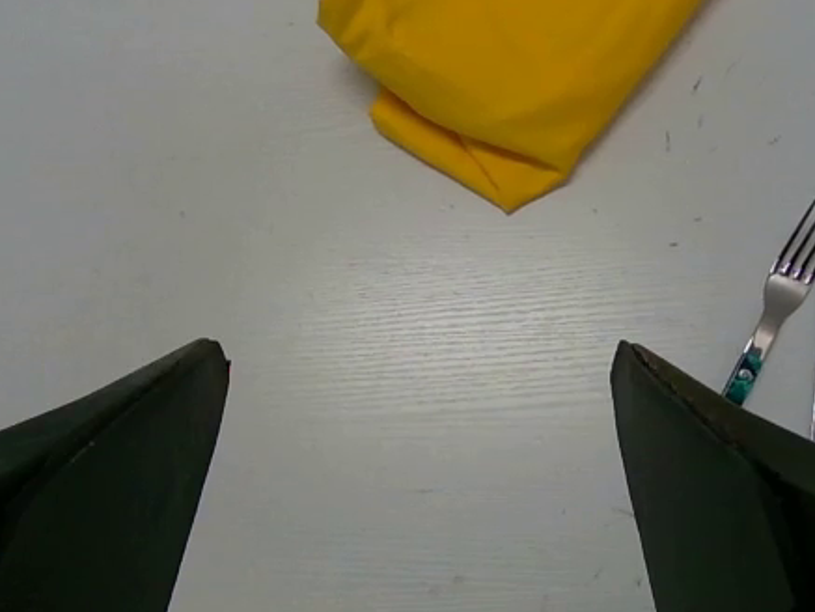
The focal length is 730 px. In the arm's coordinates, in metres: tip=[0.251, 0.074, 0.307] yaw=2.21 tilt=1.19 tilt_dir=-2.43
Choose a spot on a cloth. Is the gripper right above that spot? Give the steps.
Cloth: pixel (511, 15)
Where the gripper would land: (522, 456)
Gap right in the image: about 0.002 m
Gap up in the image: about 0.268 m
Image right, in the arm's axes = (cos(yaw), sin(yaw)) = (cos(2.21), sin(2.21)) = (-0.597, 0.803)
Image up, in the arm's axes = (-sin(yaw), cos(yaw)) = (-0.803, -0.597)
Move = gap right * image right + gap up * image up = 0.002 * (-0.597, 0.803) + 0.268 * (-0.803, -0.597) = (-0.216, -0.158) m
New position = tip + move = (0.251, 0.074) + (-0.216, -0.158) = (0.035, -0.084) m
Distance to move = sqrt((-0.216)^2 + (-0.158)^2) = 0.268 m
Lined up (within 0.02 m)? 0.268 >= 0.02, so no
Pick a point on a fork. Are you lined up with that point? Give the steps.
Fork: pixel (797, 267)
Where the gripper would land: (522, 456)
Gap right in the image: about 0.164 m
Gap up in the image: about 0.107 m
Image right, in the arm's axes = (cos(yaw), sin(yaw)) = (cos(2.21), sin(2.21)) = (-0.597, 0.803)
Image up, in the arm's axes = (-sin(yaw), cos(yaw)) = (-0.803, -0.597)
Move = gap right * image right + gap up * image up = 0.164 * (-0.597, 0.803) + 0.107 * (-0.803, -0.597) = (-0.184, 0.068) m
New position = tip + move = (0.251, 0.074) + (-0.184, 0.068) = (0.067, 0.142) m
Distance to move = sqrt((-0.184)^2 + 0.068^2) = 0.196 m
Lined up (within 0.02 m)? 0.196 >= 0.02, so no
